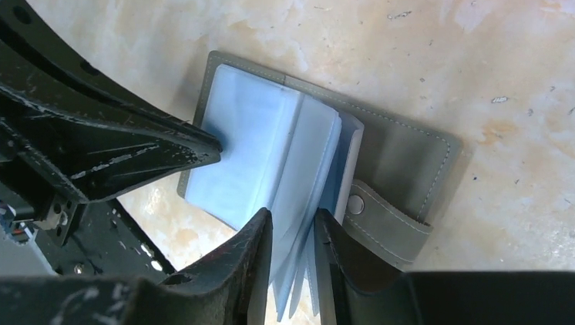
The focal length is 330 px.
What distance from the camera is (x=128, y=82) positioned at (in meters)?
0.270

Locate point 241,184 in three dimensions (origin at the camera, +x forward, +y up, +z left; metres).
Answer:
(0.207, -0.014, 0.028)

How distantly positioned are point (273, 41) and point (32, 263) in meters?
0.360

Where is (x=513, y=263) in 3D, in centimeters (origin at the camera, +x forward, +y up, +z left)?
(14.4, -4.6, -10.2)

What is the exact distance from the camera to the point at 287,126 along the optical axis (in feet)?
0.604

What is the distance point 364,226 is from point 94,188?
0.512 feet

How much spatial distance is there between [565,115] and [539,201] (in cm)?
3.7

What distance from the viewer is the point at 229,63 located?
8.53 inches

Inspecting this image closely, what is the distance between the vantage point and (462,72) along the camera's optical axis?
14.9 cm

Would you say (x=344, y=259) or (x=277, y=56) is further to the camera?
(x=277, y=56)

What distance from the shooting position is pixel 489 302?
31 mm

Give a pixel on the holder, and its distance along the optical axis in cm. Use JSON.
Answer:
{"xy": [393, 151], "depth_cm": 16.8}

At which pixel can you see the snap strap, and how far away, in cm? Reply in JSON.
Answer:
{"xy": [385, 227], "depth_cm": 17.3}

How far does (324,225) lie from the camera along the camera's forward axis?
0.387 feet

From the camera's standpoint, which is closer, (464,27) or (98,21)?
(464,27)

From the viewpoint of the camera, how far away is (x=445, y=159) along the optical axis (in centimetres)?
15.6

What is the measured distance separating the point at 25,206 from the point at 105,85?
0.242ft

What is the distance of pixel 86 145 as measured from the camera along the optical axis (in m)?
0.182

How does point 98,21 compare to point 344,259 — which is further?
point 98,21
